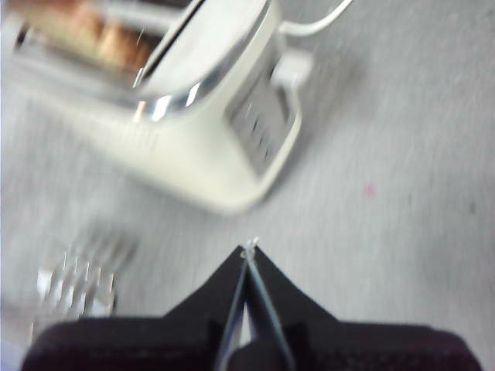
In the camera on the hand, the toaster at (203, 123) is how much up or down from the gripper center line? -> up by 1.0 inches
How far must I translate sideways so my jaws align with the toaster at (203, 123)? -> left by 1.3 inches
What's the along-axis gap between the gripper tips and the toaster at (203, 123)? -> about 4.8 inches
